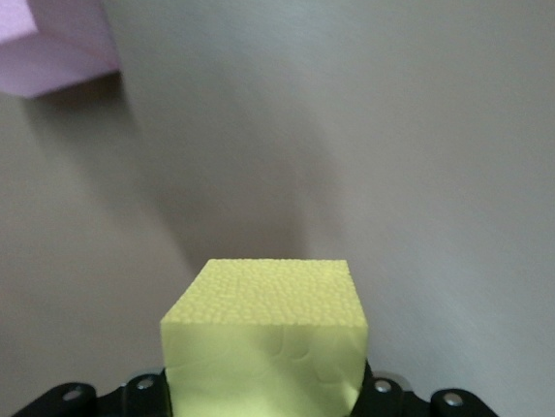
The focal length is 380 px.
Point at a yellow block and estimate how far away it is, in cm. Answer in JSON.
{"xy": [265, 336], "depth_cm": 10.7}
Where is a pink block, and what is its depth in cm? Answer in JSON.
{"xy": [47, 39], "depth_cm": 15.5}
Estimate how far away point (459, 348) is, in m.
0.23
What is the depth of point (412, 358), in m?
0.23
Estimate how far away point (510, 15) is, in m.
0.19
